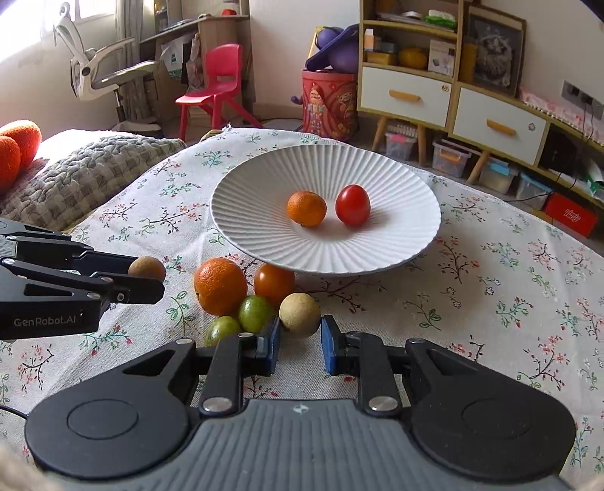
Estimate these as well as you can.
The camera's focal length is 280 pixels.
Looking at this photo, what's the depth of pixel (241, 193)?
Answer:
about 266 mm
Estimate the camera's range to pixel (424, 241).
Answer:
about 198 mm
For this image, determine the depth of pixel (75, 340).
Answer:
about 174 mm
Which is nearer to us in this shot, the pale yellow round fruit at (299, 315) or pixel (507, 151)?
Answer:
the pale yellow round fruit at (299, 315)
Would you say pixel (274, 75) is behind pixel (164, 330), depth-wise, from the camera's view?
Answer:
yes
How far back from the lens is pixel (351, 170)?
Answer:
about 307 mm
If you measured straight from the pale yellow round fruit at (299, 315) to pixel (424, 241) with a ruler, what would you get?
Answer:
about 122 mm
